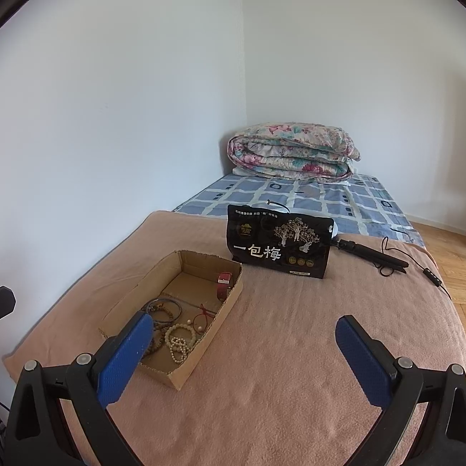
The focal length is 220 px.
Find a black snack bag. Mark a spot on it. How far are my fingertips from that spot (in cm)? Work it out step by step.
Where the fingertips would meet: pixel (243, 310), depth: about 12.9 cm
Black snack bag: pixel (293, 243), depth: about 46.9 cm
Forward = object depth - fingertip depth = 46.9 - 12.9 = 34.0 cm
Right of the fingertips: about 11.0 cm
Down from the fingertips: about -4.9 cm
Total distance = sqrt(forward^2 + right^2 + down^2) = sqrt(34.0^2 + 11.0^2 + (-4.9)^2) = 36.1 cm
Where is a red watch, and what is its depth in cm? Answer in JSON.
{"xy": [223, 284], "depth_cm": 39.3}
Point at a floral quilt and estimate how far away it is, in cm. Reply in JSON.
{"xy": [293, 151], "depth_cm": 110.9}
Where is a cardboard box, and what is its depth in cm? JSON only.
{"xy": [185, 277], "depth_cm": 49.0}
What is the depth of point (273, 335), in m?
0.362
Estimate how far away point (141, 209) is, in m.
0.713
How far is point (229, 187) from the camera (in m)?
1.096
